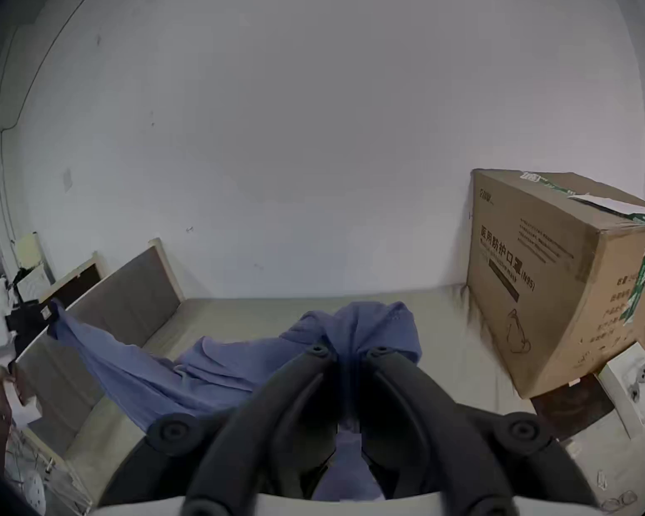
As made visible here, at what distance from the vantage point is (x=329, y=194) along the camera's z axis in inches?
34.00

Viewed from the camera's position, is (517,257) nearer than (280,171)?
Yes

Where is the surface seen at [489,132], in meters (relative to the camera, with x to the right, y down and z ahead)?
(0.600, -0.451, 0.632)

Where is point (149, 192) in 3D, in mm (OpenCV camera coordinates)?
(-918, -317, 1004)

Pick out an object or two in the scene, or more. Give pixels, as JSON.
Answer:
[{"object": "large cardboard box", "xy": [562, 279]}]

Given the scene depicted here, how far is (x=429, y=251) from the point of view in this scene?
2.948 feet

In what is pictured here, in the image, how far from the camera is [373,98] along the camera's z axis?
0.67 metres

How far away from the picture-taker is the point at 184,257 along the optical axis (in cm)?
113.9

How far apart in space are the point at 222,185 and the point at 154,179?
440mm

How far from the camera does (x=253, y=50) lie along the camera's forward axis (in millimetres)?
639

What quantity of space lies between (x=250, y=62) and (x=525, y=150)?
1120mm

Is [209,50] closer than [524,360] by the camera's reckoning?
No

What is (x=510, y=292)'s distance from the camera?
1.777 ft

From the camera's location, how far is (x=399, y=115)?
26.90 inches

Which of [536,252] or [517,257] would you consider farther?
[517,257]

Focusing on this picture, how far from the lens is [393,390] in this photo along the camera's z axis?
0.218ft

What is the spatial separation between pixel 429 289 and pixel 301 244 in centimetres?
58.3

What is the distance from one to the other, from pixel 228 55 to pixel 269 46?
182mm
